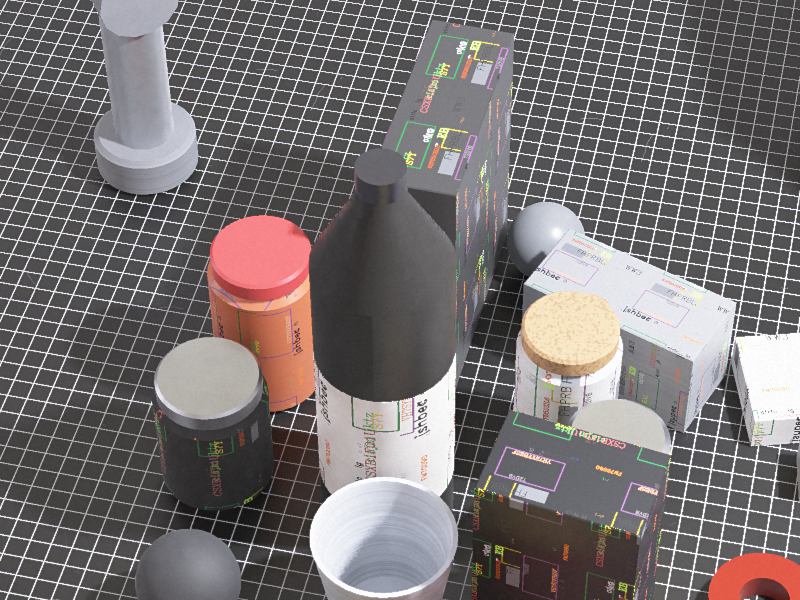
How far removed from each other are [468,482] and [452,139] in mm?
234

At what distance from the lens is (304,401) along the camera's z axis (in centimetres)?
158.0

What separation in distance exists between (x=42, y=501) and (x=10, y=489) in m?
0.03

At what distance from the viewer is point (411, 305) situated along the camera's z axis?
4.334 ft

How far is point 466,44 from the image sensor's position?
1.53 m

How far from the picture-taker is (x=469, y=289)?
156.1 centimetres

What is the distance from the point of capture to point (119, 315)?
1635 millimetres

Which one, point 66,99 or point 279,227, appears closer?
point 279,227

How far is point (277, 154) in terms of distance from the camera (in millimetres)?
1745

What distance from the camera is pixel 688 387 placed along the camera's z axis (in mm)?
1522

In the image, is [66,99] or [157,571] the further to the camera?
[66,99]

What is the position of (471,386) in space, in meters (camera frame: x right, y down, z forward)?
(0.050, 0.060, 1.588)

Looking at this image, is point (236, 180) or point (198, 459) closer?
point (198, 459)

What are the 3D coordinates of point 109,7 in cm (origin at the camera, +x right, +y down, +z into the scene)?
(-20.1, -20.2, 157.6)

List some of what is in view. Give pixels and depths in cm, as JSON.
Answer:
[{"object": "box", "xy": [652, 323], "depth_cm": 152.3}]

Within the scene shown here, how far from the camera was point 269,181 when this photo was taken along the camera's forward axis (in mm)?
1725

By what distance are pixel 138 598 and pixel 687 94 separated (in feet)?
2.08

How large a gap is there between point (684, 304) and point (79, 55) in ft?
1.86
